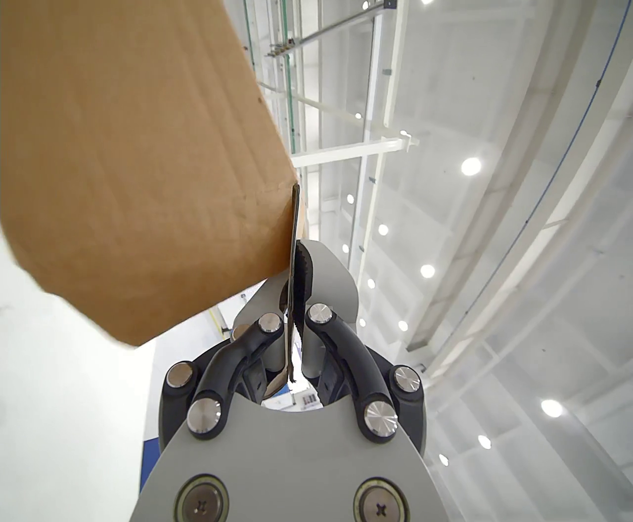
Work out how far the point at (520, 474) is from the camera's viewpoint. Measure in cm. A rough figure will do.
315 cm.
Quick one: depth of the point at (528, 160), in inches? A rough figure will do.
80 in.
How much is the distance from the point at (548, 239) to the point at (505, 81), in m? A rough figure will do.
1.61 m.
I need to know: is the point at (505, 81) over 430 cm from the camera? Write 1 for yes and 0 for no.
0
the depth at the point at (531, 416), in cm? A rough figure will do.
285 cm.
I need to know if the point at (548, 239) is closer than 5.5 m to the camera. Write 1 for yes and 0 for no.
1
